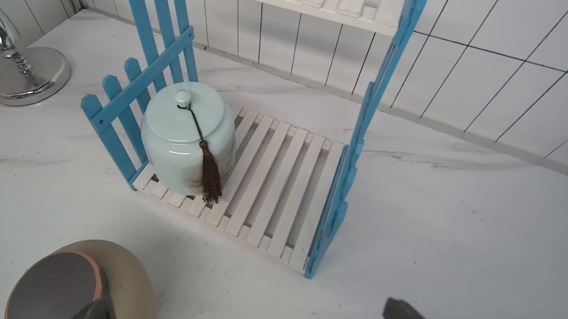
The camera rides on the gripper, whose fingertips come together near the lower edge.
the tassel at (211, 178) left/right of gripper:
left
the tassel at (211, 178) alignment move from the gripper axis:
left 0.05 m, then down 0.11 m
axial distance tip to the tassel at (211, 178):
0.26 m
